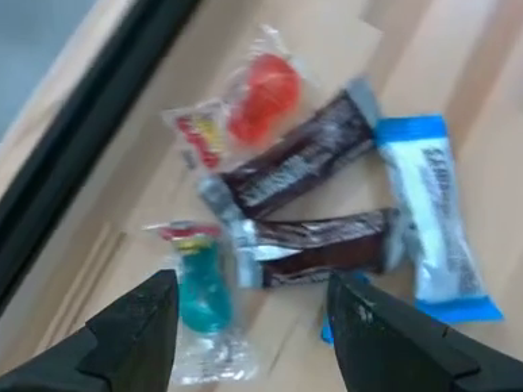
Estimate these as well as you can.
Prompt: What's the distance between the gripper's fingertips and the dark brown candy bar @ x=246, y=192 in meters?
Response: Roughly 0.081 meters.

